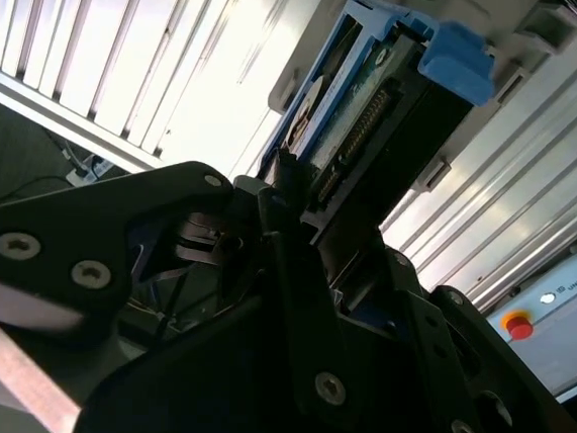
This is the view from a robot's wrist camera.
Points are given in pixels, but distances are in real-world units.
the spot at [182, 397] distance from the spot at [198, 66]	40.3 centimeters
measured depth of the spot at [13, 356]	6.4 centimeters
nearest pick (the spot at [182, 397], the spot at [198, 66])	the spot at [182, 397]
